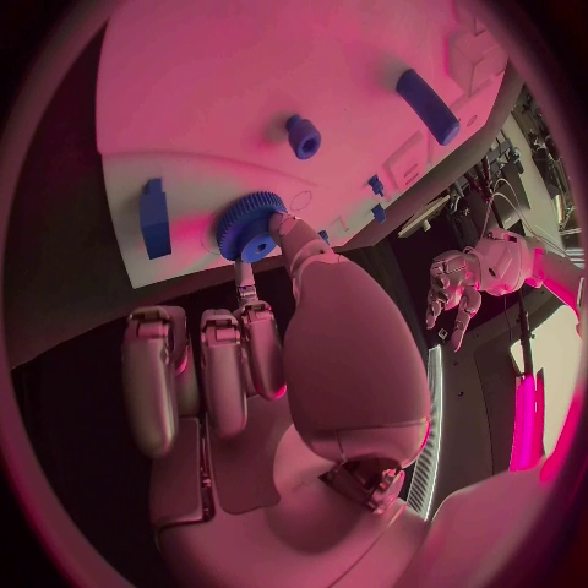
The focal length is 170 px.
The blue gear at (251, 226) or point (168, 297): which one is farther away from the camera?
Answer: Point (168, 297)
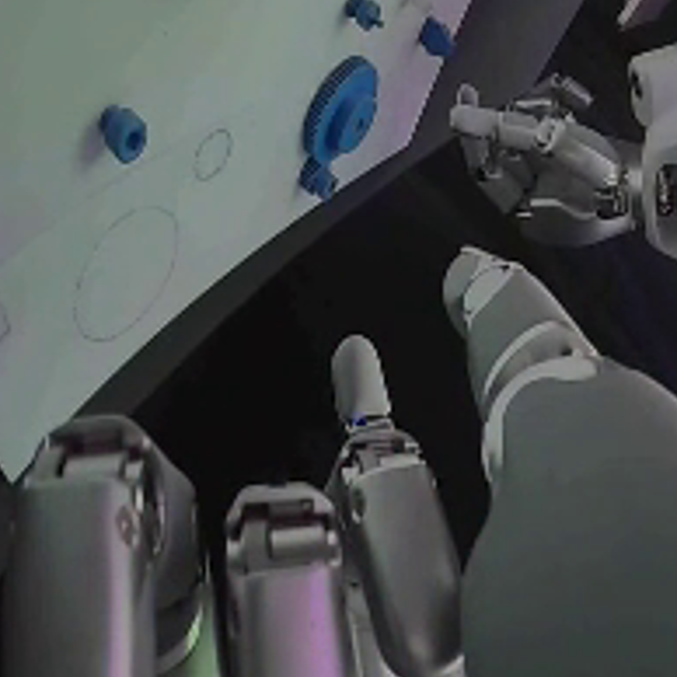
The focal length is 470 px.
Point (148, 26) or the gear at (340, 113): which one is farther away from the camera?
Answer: The gear at (340, 113)
